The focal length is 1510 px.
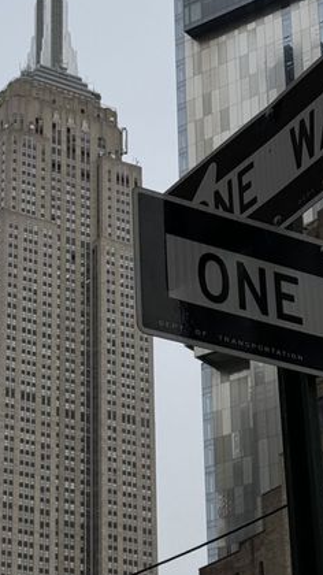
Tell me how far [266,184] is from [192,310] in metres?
0.73

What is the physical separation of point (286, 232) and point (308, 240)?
10 centimetres

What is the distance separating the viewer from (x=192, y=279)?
16.2ft

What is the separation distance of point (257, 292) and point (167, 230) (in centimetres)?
36

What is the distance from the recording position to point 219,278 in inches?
197

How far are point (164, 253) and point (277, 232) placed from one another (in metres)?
0.43

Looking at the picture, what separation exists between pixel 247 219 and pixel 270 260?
169 millimetres

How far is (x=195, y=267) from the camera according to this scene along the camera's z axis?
16.3 ft

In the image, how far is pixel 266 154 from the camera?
549 cm

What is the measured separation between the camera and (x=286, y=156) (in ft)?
17.8

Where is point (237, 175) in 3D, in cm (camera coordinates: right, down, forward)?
(28, -41, 553)

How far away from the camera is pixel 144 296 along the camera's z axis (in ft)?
15.9

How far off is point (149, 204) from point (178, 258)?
203 mm

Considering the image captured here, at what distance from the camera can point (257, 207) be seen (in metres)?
5.38

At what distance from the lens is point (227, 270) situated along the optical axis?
501cm

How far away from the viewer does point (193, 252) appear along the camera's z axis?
500 centimetres

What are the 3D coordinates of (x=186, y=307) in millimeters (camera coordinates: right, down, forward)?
(82, 64, 4892)

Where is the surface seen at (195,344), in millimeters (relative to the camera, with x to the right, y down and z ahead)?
(109, 185, 4909)
